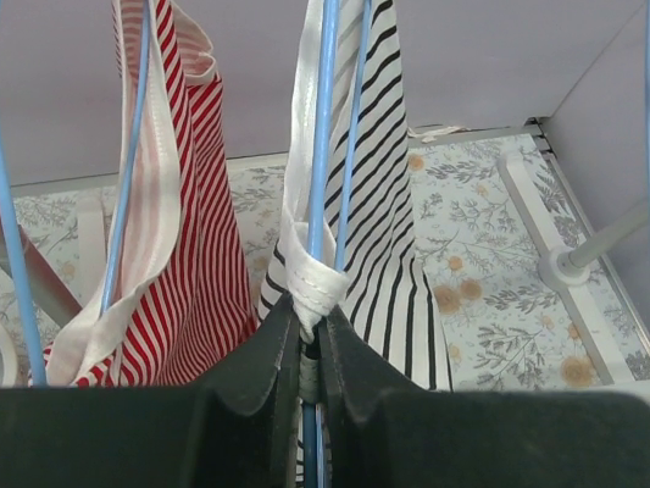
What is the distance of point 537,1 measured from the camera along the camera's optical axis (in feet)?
1.887

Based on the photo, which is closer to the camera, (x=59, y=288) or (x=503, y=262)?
(x=59, y=288)

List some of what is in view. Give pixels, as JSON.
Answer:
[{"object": "pale-blue wire hanger", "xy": [326, 98]}]

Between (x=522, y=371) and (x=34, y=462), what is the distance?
2.047ft

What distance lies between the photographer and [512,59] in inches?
25.85

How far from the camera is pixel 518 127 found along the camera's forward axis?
789 mm

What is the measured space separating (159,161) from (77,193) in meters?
0.397

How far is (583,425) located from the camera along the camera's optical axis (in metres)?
0.032

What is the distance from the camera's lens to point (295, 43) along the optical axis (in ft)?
1.756

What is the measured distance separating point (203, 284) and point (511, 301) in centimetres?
42.2

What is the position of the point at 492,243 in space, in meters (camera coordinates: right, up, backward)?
(0.228, 0.001, -0.657)

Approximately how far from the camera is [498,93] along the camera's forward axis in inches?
28.16

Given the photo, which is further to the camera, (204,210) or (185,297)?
(204,210)

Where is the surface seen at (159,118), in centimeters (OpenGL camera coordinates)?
(-9.3, 7.0, -26.6)

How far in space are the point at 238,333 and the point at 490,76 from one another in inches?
19.67

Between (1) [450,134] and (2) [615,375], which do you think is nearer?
(2) [615,375]

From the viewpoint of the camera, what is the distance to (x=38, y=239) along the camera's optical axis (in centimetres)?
55.6

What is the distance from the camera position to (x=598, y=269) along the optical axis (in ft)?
2.203
